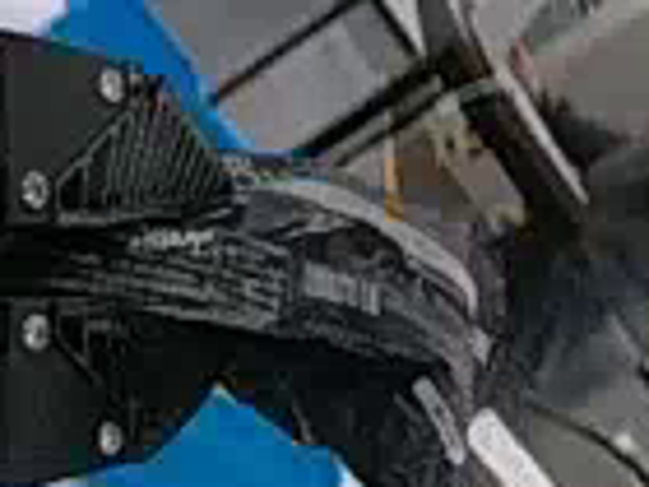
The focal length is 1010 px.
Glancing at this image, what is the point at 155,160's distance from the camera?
0.167 metres

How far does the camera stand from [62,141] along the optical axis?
0.156 m

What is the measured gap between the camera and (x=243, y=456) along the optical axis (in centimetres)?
43.6

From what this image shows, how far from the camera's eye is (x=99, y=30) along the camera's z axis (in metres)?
0.647

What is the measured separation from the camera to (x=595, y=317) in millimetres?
1534

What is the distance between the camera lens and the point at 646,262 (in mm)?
1470

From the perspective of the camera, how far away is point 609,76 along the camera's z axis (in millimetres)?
6147
